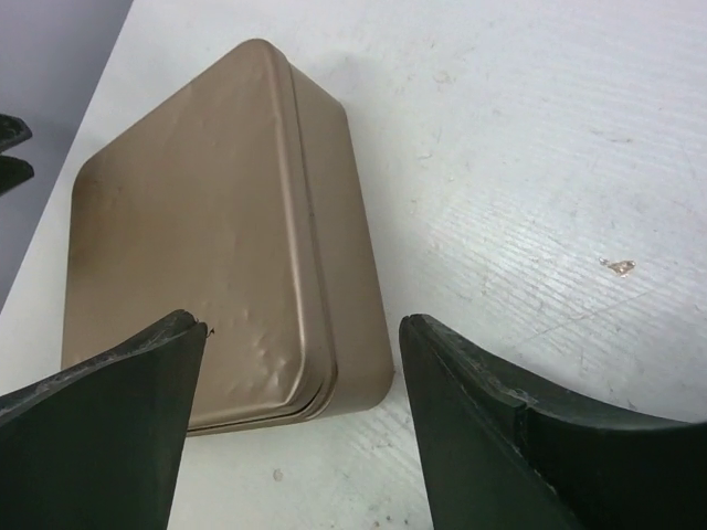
- How far is the surface at (304, 30) located from the tin near (210, 254) (cm)? No need to be exact. Digits only.
= 17
- What's the spatial distance between the surface at (261, 334) and the surface at (372, 262) (cm)? No need to be exact. Digits only.
= 8
- Between the surface at (254, 123) and the surface at (438, 421), which is at greater depth?
= surface at (254, 123)
